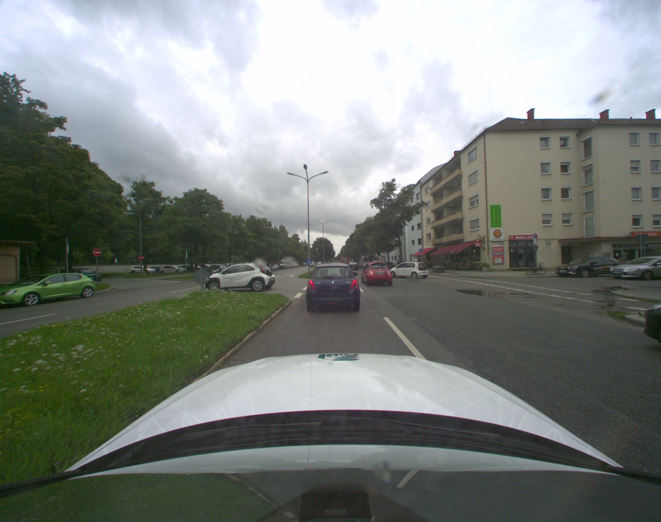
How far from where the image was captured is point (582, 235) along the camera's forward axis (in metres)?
26.3

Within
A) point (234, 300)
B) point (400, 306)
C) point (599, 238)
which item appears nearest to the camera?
point (234, 300)

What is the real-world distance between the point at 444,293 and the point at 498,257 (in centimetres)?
1879

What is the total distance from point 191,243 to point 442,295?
1203 inches

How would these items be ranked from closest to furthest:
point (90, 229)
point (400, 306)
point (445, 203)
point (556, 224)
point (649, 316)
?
point (649, 316) → point (400, 306) → point (90, 229) → point (556, 224) → point (445, 203)

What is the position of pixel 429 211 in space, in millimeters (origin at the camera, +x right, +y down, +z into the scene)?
(16144, -8137, 42405)

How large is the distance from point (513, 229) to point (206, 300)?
1169 inches

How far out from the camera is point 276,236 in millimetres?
58709

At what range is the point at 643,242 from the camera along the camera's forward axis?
21.4m

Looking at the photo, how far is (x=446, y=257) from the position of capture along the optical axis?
1426 inches

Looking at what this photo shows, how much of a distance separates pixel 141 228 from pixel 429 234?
44810mm

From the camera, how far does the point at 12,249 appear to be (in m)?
22.5

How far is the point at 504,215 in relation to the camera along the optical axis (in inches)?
1032

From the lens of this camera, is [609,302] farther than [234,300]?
Yes

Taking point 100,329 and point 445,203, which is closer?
point 100,329

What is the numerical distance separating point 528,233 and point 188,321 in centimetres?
3180

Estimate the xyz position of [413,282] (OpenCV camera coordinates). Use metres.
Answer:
(5.61, 1.63, 17.73)

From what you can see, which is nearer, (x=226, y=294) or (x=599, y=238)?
(x=226, y=294)

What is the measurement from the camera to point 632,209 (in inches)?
969

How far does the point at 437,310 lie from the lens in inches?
301

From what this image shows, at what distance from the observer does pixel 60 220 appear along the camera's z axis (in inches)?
728

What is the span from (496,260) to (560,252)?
22.6ft

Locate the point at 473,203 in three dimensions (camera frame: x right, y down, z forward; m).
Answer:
(16.68, -6.72, 29.79)
